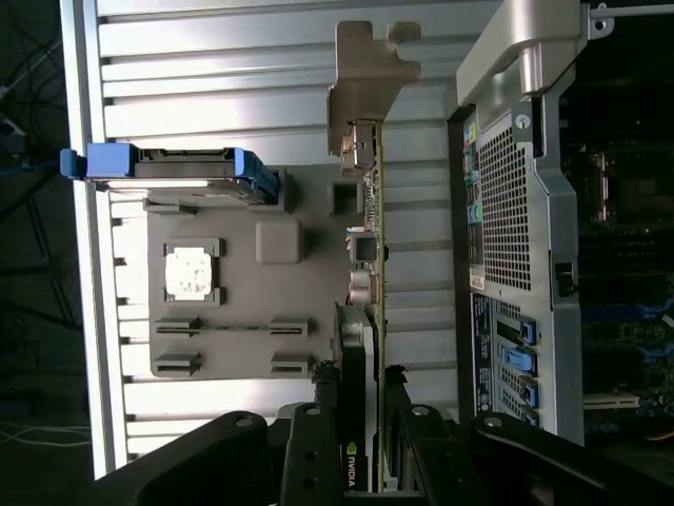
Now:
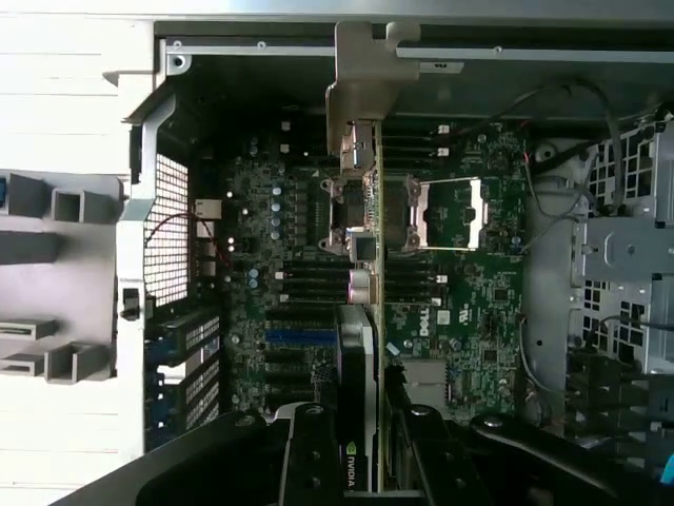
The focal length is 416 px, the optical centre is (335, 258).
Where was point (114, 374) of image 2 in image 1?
hidden
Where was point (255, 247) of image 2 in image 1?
hidden
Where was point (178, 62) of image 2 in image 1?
[599, 26]
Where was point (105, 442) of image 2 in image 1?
hidden
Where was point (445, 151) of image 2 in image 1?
out of view
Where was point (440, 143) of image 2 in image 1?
out of view
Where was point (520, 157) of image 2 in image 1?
out of view
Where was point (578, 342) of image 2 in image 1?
out of view
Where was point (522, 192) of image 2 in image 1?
out of view
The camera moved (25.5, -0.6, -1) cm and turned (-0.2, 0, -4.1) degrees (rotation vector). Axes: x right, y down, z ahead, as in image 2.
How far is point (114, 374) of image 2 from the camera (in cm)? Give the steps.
Same point in image 1: hidden, so can't triangulate
Estimated depth ≈ 42.4 cm
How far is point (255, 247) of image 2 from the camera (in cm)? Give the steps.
Same point in image 1: hidden, so can't triangulate
Estimated depth ≈ 39.5 cm
